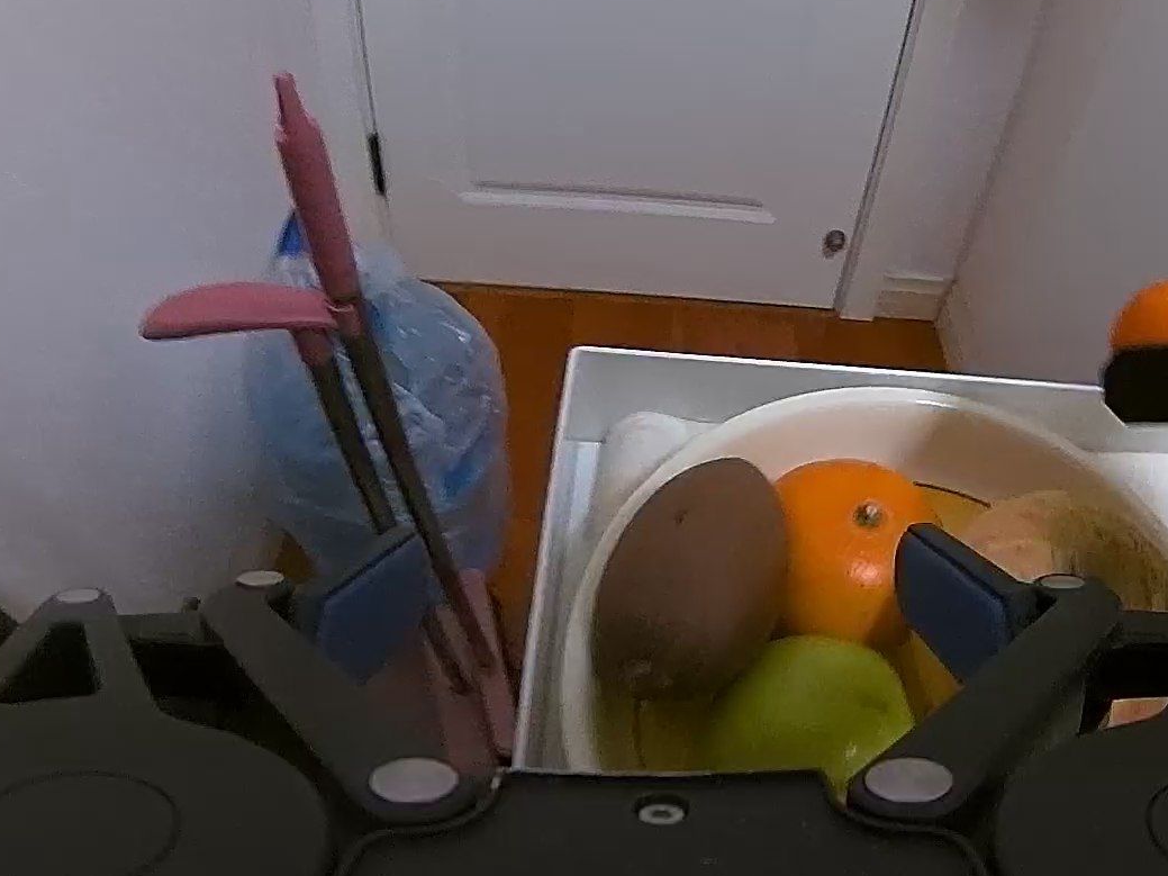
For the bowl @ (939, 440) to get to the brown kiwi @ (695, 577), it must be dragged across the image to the left.
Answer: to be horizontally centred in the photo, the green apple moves left.
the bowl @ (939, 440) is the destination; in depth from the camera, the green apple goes farther
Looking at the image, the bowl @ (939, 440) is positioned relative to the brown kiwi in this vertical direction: up.
